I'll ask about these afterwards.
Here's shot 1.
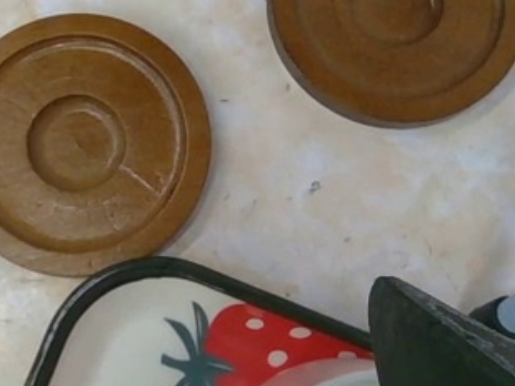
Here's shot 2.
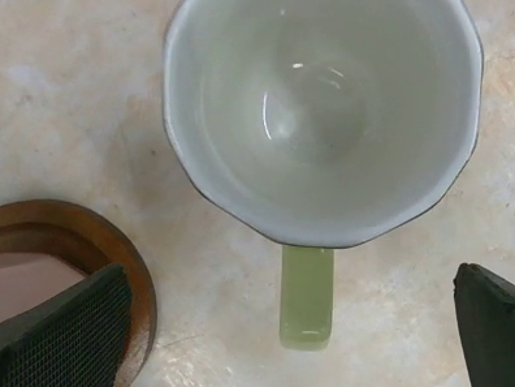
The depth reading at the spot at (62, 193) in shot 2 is 27.7 centimetres.
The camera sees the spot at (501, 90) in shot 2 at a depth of 25.5 centimetres.
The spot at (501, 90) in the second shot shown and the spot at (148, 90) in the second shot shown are 16.5 centimetres apart.
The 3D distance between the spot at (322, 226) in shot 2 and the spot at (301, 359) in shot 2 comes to 14.7 centimetres.
